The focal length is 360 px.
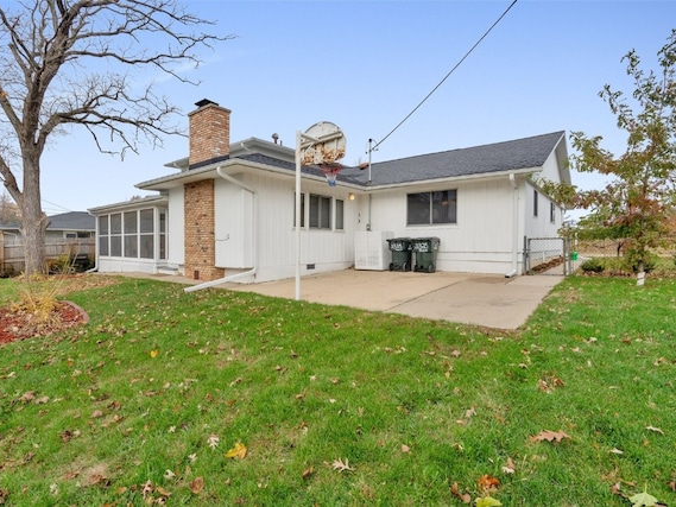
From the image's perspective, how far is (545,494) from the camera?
181cm

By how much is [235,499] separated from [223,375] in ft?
5.17

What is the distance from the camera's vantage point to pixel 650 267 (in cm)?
779

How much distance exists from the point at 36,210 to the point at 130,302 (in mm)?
9389

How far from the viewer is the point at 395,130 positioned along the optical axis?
13.1 metres

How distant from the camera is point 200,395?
3060mm

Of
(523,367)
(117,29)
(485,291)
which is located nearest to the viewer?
(523,367)

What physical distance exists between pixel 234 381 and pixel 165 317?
2834mm

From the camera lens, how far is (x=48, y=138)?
13.6 meters

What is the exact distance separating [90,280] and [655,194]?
46.1 feet

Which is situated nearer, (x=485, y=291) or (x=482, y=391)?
(x=482, y=391)

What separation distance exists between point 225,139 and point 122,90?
733 centimetres

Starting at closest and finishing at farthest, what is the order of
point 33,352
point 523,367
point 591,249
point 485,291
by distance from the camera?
1. point 523,367
2. point 33,352
3. point 485,291
4. point 591,249

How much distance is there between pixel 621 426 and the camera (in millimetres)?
2300

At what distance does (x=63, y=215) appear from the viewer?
27.3 meters

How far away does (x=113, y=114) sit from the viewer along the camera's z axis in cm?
1433

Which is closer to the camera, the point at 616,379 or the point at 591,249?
the point at 616,379

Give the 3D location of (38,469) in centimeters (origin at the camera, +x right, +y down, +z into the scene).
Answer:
(-197, 142, 233)

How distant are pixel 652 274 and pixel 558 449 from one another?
8.85 metres

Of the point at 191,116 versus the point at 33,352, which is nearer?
the point at 33,352

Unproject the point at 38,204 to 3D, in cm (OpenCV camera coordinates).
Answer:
(-1080, -176, 1274)

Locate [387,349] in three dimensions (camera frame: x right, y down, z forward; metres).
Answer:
(0.52, 1.00, 3.71)

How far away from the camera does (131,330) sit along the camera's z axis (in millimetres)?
4942
